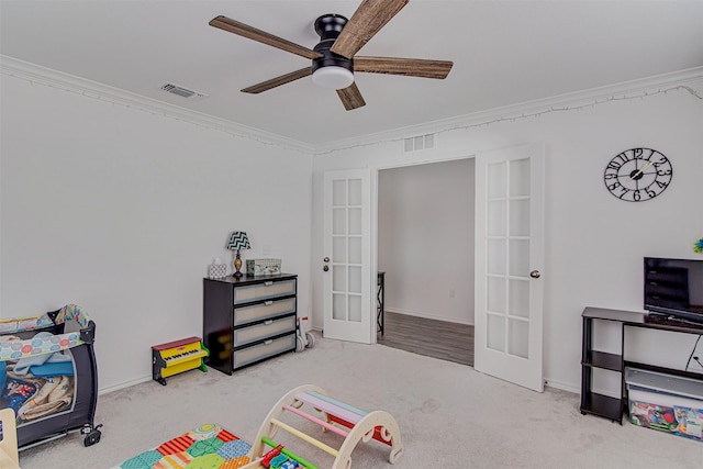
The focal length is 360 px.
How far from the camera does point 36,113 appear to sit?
8.76ft

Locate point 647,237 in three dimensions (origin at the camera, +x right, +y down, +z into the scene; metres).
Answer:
(2.27, 0.03, 2.79)

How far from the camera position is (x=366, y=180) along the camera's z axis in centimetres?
439

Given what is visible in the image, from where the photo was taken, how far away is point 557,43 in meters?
2.26

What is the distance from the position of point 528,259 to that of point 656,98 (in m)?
1.54

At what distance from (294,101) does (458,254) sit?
11.5 feet

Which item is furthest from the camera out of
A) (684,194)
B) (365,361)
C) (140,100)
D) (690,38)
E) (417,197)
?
(417,197)

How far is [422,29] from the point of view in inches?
82.6

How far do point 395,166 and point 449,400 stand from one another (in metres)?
2.55

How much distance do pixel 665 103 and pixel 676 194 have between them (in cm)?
70

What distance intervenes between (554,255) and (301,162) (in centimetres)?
316

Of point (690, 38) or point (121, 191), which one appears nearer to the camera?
point (690, 38)

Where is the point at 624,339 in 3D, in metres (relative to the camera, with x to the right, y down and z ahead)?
(2.07, 0.80, 2.76)

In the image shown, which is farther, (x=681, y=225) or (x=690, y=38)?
(x=681, y=225)

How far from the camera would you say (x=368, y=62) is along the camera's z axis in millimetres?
2004

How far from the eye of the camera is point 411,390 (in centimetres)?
309

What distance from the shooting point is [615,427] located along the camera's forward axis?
2.51m

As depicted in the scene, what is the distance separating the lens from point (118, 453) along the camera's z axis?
220cm

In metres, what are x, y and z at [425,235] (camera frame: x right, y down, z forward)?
(1.21, 0.02, 5.93)

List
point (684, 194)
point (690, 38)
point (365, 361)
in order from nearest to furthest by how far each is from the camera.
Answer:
point (690, 38)
point (684, 194)
point (365, 361)

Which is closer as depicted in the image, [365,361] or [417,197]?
[365,361]

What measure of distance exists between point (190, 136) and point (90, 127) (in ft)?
2.74

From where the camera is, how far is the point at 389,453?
7.26 feet
